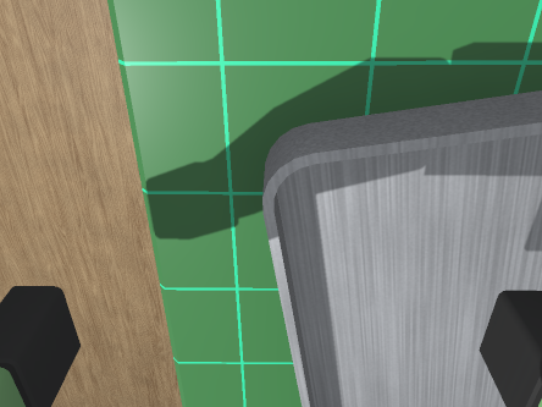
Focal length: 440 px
pixel (104, 394) distance from lens (centimetres): 128.2
the tray at (422, 253) distance from lens (centimetres): 11.7
pixel (466, 69) distance from lens (centimetres): 9.5
pixel (50, 51) distance from lens (centimetres): 78.1
pixel (325, 274) distance from lens (centimetres): 12.2
pixel (307, 278) distance from lens (centimetres): 12.3
pixel (68, 142) depth value (centimetres): 87.1
